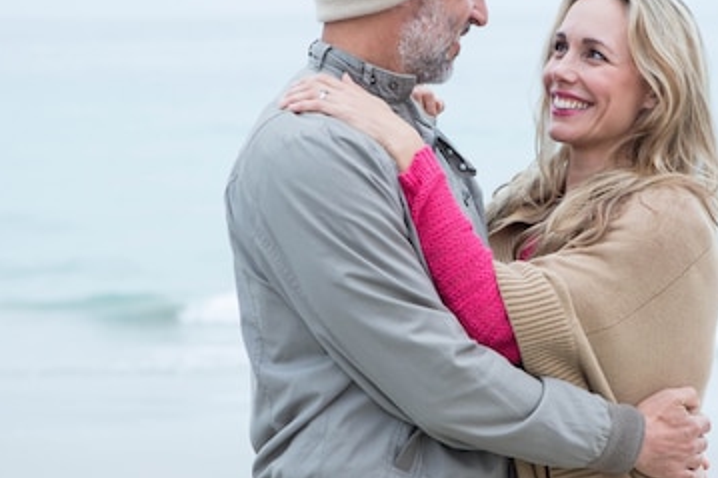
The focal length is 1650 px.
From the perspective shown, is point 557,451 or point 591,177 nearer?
point 557,451

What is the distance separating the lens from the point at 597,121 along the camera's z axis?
2.86m

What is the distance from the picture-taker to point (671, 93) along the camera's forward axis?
110 inches

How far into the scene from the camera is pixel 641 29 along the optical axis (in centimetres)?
282

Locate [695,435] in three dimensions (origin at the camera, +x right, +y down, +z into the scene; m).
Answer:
(0.55, 0.32, 2.66)

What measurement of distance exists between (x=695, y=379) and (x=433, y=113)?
0.71 meters

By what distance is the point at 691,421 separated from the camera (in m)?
2.66

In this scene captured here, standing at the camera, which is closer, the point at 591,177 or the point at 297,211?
the point at 297,211

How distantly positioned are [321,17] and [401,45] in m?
0.14

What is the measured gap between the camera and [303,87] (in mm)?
2513

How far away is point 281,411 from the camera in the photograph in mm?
2515

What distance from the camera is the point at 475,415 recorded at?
2402 mm

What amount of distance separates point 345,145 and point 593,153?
71cm

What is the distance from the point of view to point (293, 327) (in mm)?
2478

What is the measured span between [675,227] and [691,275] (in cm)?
8

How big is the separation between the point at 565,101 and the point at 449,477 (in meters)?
0.75

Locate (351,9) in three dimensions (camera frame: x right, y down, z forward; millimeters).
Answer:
(-12, -354, 2540)

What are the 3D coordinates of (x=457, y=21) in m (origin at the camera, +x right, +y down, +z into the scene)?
(0.15, -0.34, 2.59)

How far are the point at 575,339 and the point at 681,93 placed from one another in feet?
1.74

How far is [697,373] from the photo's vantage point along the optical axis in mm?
2748

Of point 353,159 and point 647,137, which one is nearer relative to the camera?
point 353,159
